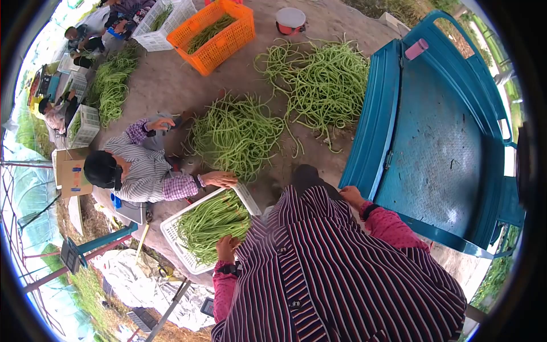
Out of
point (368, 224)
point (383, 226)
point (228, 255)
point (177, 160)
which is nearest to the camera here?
point (383, 226)

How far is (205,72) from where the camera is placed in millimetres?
1187

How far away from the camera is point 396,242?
25.6 centimetres

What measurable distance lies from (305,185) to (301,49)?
1164 mm

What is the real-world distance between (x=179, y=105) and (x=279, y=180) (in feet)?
3.314

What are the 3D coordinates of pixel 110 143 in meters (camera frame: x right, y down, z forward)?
(-0.855, -0.133, 0.697)

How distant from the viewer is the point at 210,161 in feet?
3.856

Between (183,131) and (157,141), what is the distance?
0.288 m

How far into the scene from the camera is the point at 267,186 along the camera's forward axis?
122.7 centimetres

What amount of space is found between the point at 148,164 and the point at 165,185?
0.227 metres

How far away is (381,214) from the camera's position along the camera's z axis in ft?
1.208

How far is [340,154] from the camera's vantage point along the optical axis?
122.2 centimetres

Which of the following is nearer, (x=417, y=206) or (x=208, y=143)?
(x=417, y=206)

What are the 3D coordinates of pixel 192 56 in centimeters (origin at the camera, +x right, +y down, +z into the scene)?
(-47.2, -73.1, 92.7)

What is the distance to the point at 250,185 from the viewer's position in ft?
4.034

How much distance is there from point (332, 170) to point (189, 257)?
3.994 feet

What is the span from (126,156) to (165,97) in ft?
2.616

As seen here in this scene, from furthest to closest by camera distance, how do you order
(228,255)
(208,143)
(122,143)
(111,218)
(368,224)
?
(111,218), (208,143), (122,143), (228,255), (368,224)

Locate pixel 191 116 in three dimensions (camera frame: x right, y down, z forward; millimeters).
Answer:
(-557, -395, 1246)

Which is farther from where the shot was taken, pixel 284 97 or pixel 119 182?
pixel 284 97

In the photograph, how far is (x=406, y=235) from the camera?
24.2 cm

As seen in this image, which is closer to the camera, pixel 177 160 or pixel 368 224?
pixel 368 224

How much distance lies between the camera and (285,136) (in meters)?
1.246
